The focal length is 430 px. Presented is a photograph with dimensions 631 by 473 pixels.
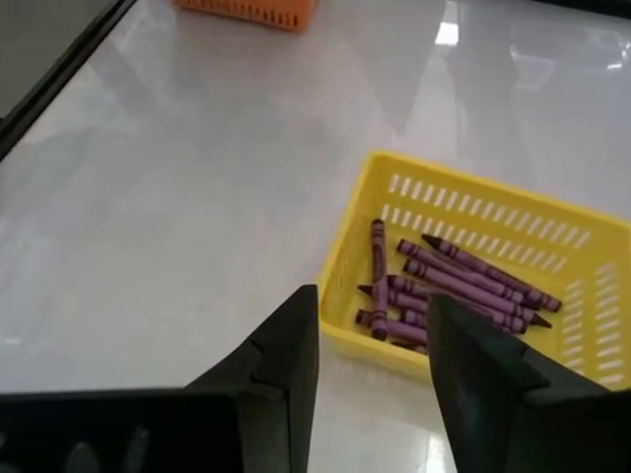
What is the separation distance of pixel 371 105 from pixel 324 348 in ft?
0.684

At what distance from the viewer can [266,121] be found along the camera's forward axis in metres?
0.334

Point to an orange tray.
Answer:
[243, 11]

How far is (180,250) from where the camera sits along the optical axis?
0.269m

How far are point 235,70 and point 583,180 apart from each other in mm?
294

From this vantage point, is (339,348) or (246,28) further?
(246,28)

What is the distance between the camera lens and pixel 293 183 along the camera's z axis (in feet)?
0.991

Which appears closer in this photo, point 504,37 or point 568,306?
point 568,306

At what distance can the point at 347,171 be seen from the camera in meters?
0.311

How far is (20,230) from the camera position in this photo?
272 mm

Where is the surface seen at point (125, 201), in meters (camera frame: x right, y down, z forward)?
(-0.125, -0.023, 0.288)

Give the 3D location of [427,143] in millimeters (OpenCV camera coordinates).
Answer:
(88, -72, 330)

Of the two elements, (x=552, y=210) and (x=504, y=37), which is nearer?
(x=552, y=210)

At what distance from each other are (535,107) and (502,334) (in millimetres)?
346

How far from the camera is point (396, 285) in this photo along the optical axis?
0.247 m

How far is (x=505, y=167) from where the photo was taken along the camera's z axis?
32.0 cm

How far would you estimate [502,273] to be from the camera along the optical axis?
9.91 inches

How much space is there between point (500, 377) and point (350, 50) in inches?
14.75
